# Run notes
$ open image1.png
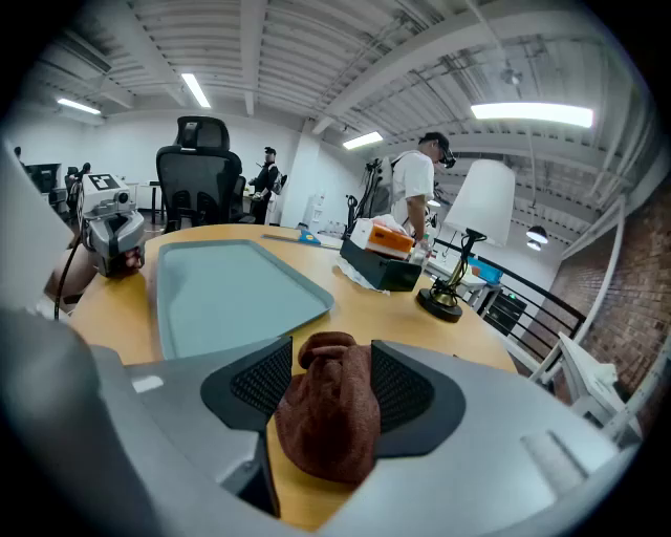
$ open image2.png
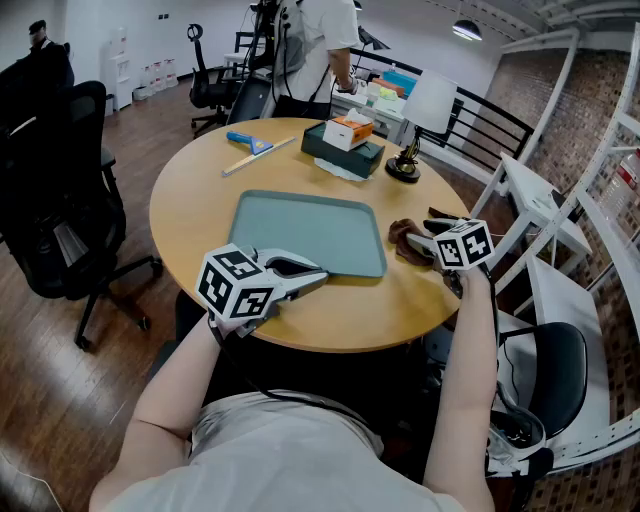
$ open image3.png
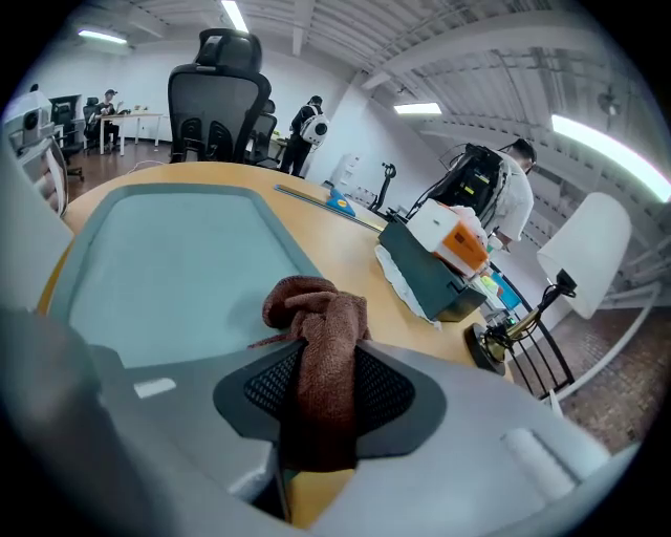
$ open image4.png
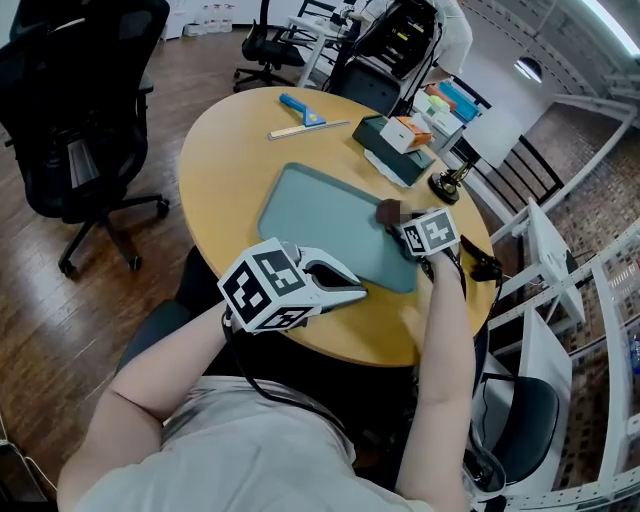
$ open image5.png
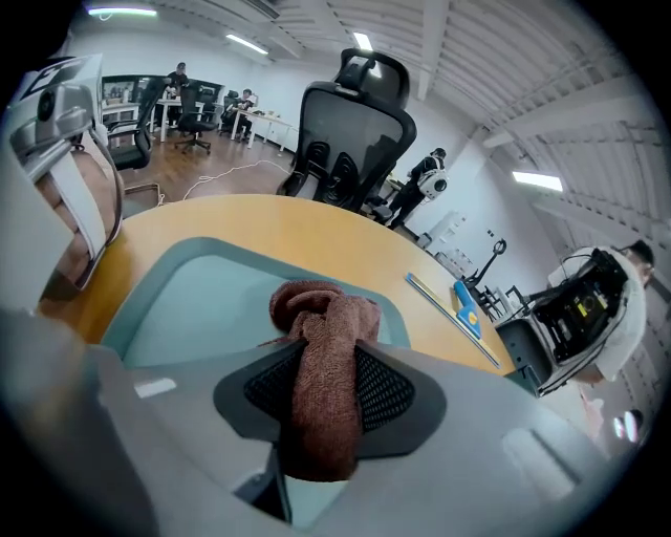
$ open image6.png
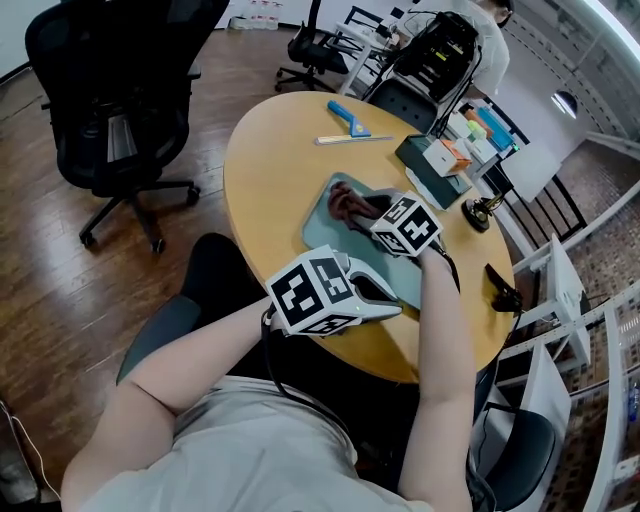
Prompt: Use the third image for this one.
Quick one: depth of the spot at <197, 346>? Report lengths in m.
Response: 0.08 m.

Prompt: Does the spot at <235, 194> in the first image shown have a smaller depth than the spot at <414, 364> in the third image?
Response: No.

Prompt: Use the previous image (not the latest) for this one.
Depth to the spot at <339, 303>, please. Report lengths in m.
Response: 0.11 m.

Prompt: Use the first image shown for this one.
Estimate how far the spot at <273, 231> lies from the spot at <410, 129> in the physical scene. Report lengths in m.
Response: 3.74 m.

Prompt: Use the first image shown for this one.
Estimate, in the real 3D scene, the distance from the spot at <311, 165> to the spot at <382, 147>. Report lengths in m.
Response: 2.10 m.

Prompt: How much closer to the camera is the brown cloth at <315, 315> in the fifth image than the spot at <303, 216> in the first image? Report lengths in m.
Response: 4.06 m.

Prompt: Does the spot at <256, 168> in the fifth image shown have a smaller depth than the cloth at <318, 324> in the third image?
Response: No.

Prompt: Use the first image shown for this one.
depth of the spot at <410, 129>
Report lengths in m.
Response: 2.52 m.

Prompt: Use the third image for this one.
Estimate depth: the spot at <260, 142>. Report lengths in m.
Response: 1.66 m.

